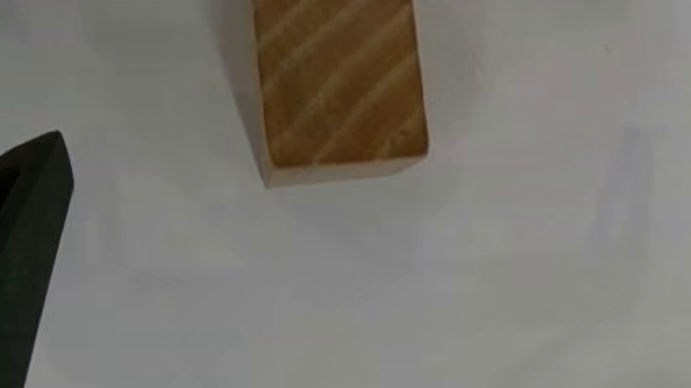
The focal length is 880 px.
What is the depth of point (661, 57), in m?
0.165
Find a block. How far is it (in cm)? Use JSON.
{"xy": [332, 4], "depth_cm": 13.6}
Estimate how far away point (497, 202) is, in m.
0.183
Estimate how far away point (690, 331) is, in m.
0.226
